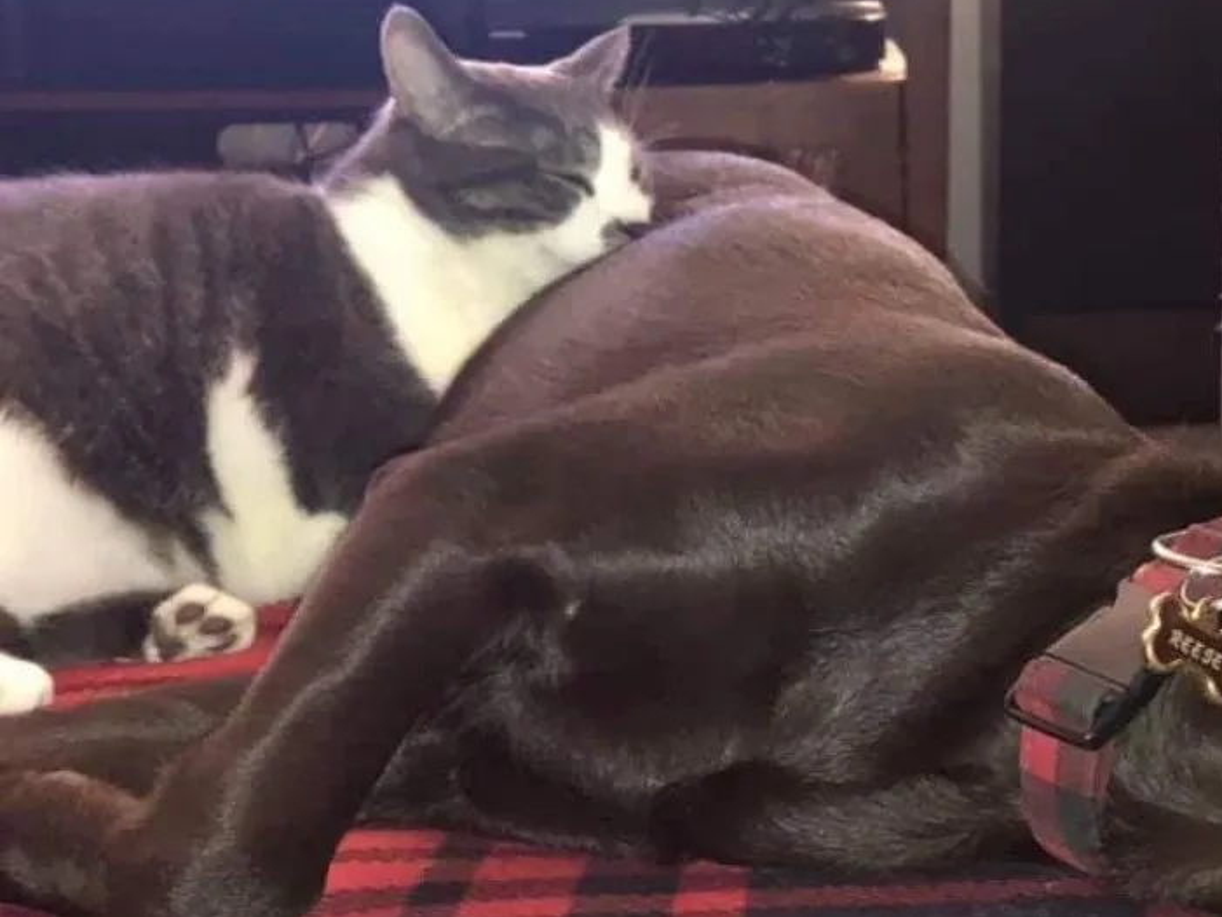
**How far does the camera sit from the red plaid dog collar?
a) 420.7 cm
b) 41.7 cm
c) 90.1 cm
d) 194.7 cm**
c

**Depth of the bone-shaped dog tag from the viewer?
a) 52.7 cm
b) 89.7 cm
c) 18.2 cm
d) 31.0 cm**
b

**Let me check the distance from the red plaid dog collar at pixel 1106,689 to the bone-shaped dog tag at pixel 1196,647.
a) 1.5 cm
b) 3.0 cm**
b

